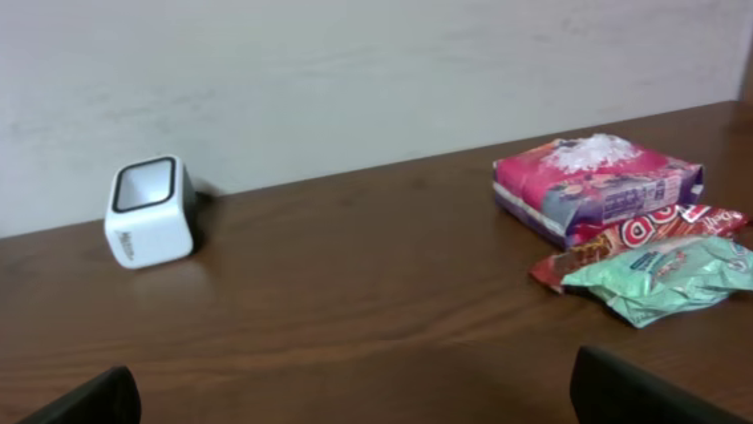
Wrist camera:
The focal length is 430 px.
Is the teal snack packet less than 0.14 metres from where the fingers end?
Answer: No
